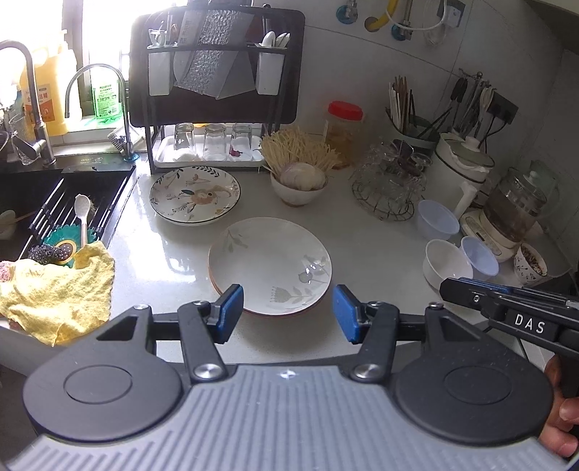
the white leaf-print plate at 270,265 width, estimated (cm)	18.4
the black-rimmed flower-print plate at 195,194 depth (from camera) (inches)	20.8
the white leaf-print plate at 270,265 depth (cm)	43.1
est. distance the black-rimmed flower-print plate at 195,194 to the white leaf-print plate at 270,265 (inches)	8.9
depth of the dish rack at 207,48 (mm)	408
